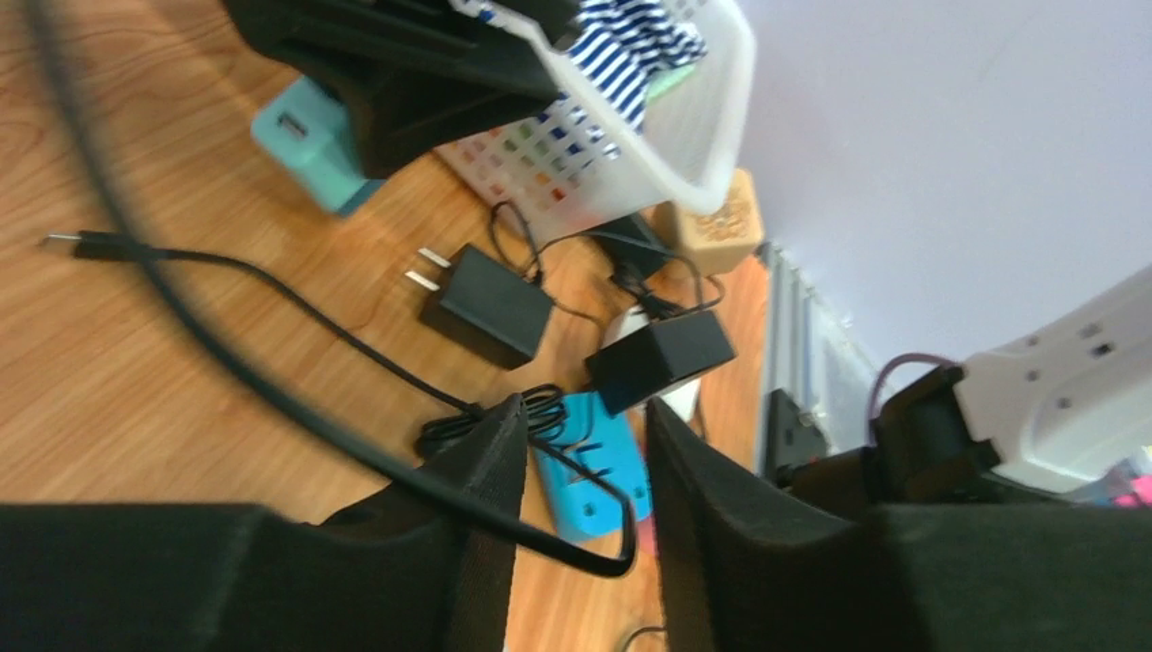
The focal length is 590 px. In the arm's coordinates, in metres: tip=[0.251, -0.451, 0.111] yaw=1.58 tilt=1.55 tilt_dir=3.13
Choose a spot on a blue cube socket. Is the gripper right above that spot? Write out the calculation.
Blue cube socket: pixel (302, 128)
Where the gripper would land: (397, 515)
Gap right in the image ≈ -0.085 m
Gap up in the image ≈ 0.081 m
Image right, in the arm's axes = (cos(yaw), sin(yaw)) = (cos(1.58), sin(1.58)) = (-0.009, 1.000)
Image up, in the arm's axes = (-sin(yaw), cos(yaw)) = (-1.000, -0.009)
Move = gap right × image right + gap up × image up = -0.085 × (-0.009, 1.000) + 0.081 × (-1.000, -0.009) = (-0.080, -0.086) m
New position = tip + move = (0.251, -0.451) + (-0.080, -0.086) = (0.171, -0.537) m
Length of the move = √((-0.080)² + (-0.086)²) = 0.117 m
Lined up (within 0.02 m)? 0.117 ≥ 0.02, so no
